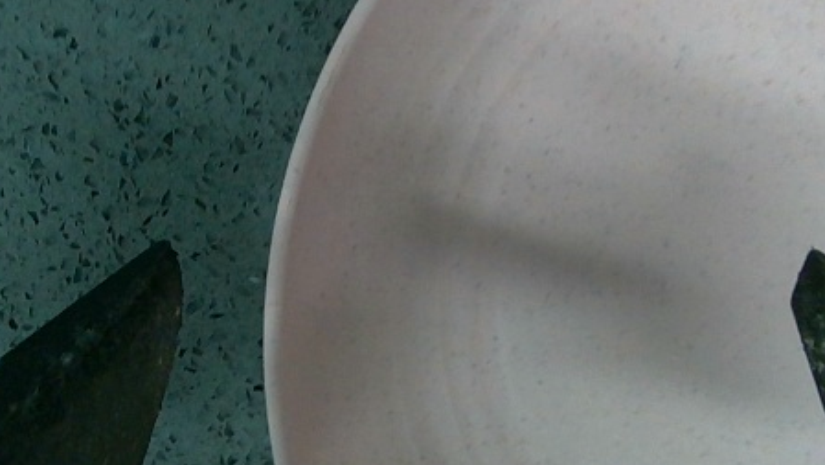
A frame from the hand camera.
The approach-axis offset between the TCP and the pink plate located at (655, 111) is 0.049 m.
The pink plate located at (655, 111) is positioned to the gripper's right.
